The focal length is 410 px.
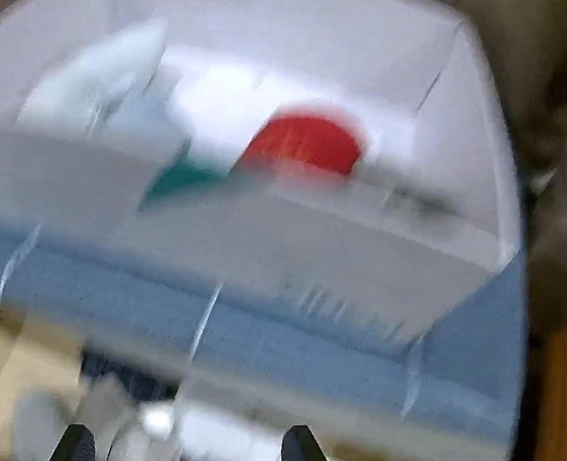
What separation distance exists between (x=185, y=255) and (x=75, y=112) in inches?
4.79

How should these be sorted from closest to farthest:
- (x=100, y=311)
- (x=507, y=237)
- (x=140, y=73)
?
(x=507, y=237)
(x=100, y=311)
(x=140, y=73)

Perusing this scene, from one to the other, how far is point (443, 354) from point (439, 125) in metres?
0.151

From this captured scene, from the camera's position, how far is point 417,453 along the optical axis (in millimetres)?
192

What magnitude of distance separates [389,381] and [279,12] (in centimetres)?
26.4

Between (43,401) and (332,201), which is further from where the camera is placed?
(43,401)

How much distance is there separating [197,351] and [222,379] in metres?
0.019

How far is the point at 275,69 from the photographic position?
0.327 metres

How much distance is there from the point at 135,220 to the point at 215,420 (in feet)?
0.543

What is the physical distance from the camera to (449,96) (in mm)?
260

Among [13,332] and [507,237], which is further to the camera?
[13,332]

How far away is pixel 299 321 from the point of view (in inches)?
8.70

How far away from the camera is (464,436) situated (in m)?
0.201

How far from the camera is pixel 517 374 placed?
23.1 cm

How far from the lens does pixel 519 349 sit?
0.794 ft

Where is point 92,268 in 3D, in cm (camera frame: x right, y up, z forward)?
(-10.8, -1.9, 21.5)

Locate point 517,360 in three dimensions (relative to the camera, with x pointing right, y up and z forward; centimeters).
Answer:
(16.5, -7.4, 23.7)

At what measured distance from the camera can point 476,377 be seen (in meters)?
0.223

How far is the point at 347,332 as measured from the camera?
0.732 feet

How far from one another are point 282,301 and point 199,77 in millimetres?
207

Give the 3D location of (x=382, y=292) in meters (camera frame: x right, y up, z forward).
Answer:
(0.048, -0.027, 0.190)

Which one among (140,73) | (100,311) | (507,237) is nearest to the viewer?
(507,237)

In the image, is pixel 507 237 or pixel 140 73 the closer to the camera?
pixel 507 237
